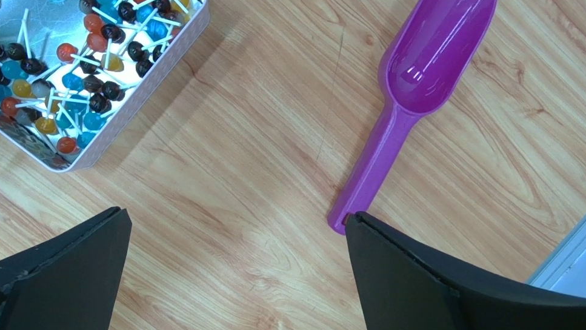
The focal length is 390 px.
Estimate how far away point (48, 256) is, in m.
0.093
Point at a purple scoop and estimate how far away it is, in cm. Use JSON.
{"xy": [420, 77], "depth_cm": 30.9}
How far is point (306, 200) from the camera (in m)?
0.342
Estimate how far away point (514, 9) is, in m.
0.338
